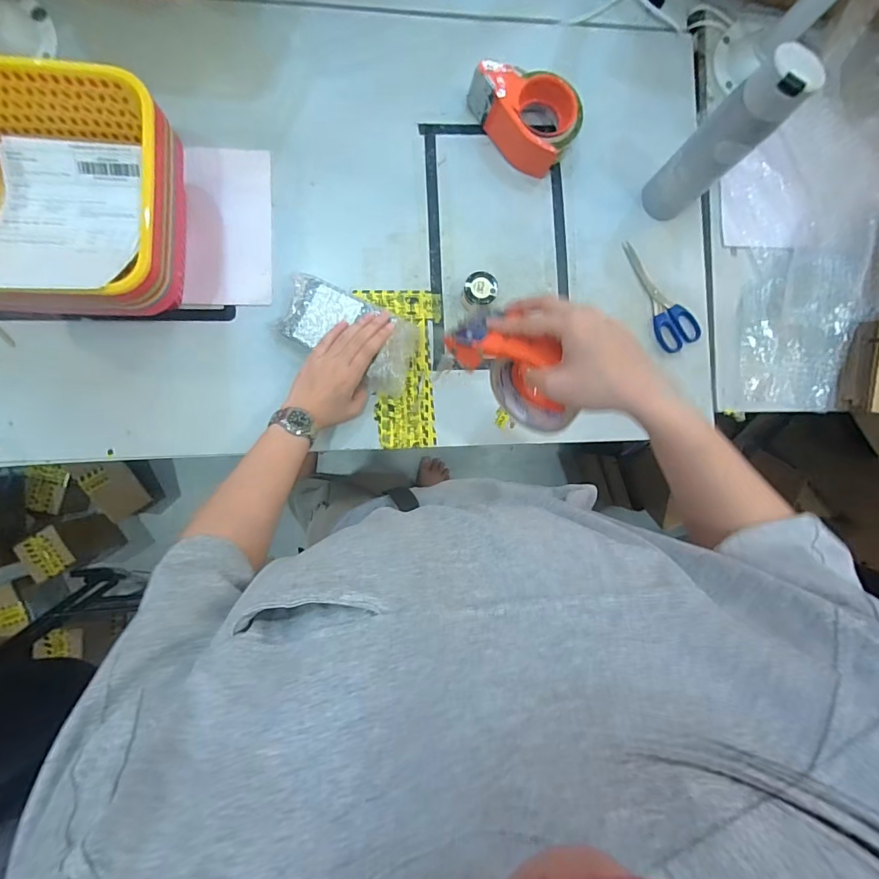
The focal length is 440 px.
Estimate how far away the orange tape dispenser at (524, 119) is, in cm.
59.5
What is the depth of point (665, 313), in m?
0.633
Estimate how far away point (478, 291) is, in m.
0.574
